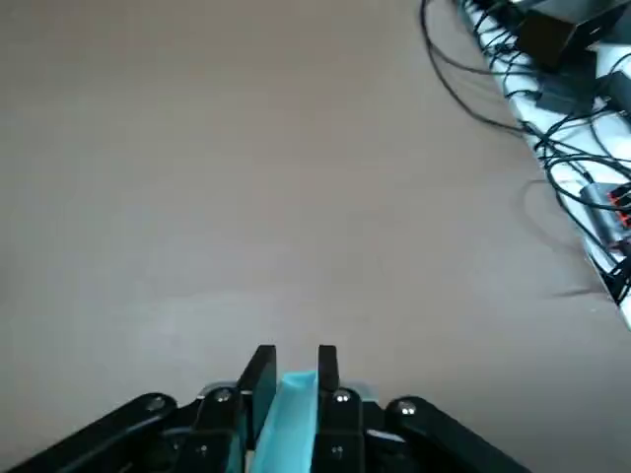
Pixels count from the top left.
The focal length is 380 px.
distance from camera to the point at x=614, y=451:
41.4 cm
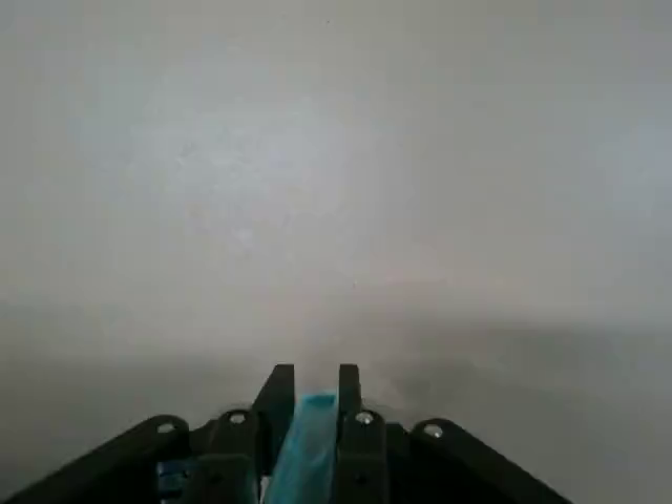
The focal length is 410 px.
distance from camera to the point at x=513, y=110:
24.3 cm
